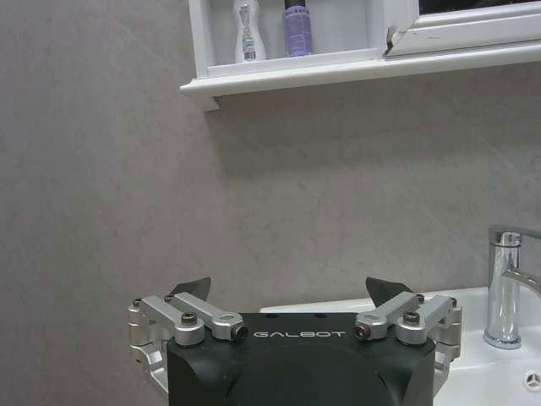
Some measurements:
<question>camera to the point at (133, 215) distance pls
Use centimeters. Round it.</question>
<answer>63 cm or so.</answer>
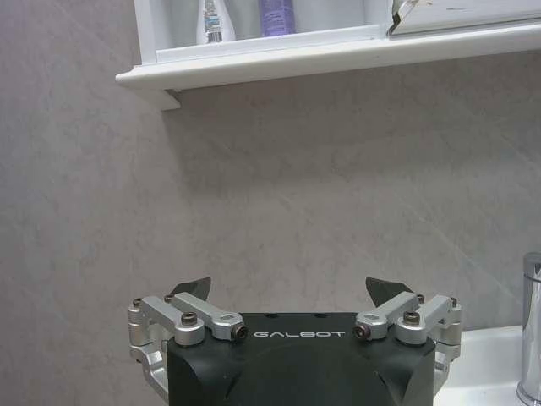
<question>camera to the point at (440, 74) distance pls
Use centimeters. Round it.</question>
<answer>46 cm or so.</answer>
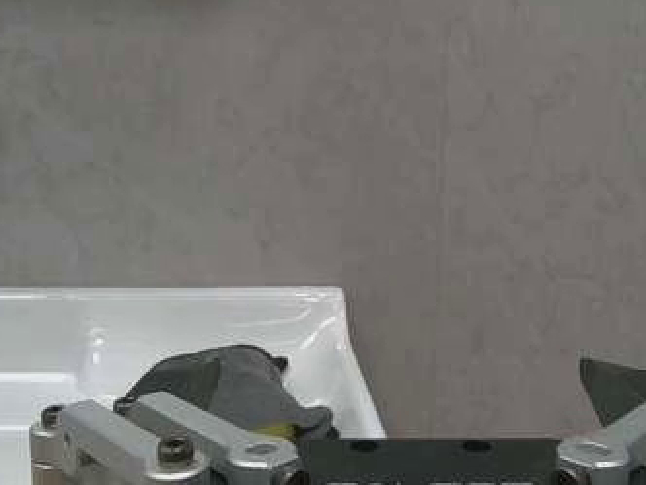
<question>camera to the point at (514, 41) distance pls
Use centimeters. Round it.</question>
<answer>67 cm or so.</answer>
